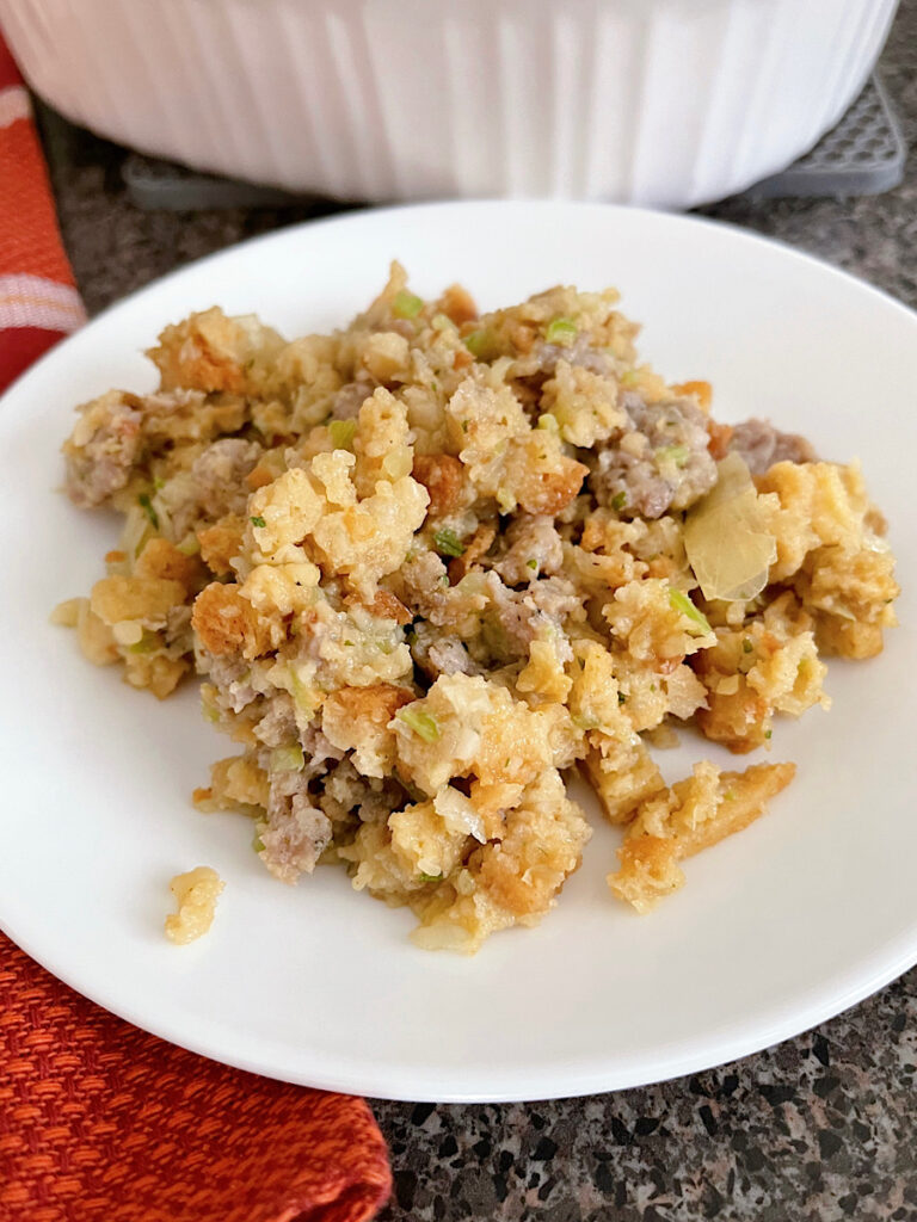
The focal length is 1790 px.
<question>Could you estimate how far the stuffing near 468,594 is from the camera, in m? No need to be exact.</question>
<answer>0.32 m</answer>
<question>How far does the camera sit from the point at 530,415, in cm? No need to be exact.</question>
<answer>34 cm</answer>
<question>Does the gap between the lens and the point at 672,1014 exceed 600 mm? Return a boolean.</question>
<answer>false</answer>
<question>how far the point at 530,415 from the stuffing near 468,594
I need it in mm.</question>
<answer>42 mm</answer>
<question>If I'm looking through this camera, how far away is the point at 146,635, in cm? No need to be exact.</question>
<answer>34 cm</answer>
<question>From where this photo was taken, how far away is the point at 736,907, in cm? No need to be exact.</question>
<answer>31 cm</answer>
